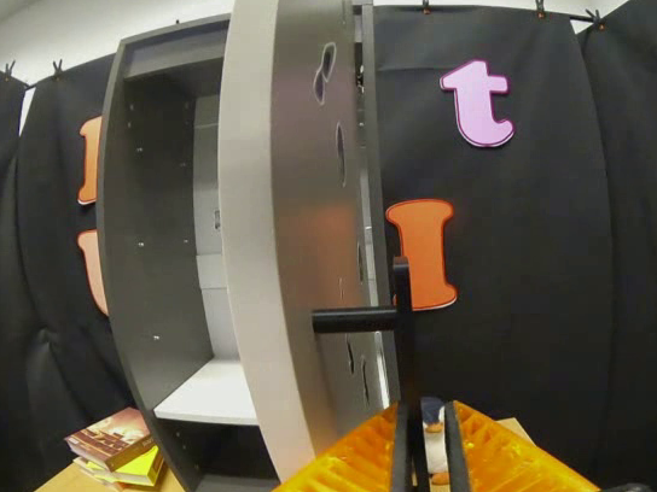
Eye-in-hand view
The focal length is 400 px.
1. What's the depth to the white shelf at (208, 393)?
~54.3 centimetres
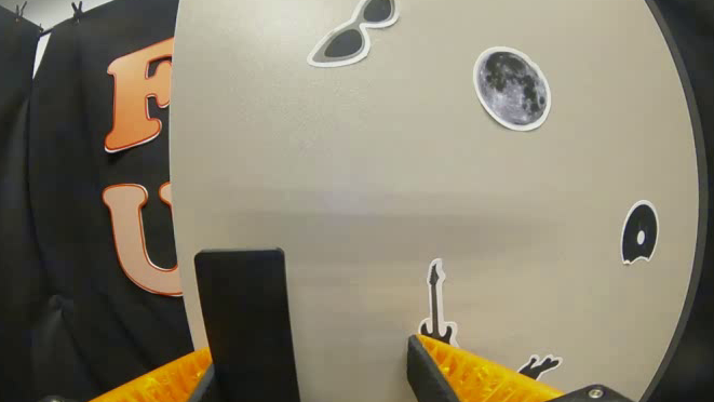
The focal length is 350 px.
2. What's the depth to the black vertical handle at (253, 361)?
~11.3 centimetres
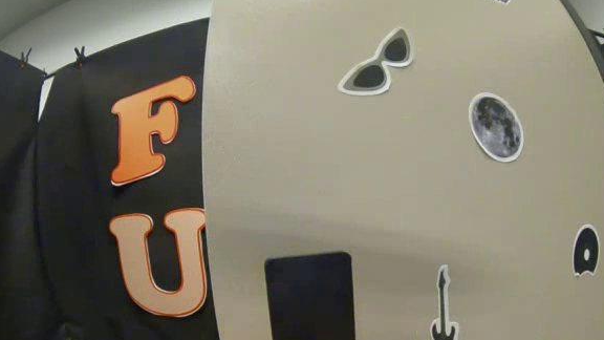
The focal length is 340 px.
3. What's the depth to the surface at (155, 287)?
~71.5 centimetres
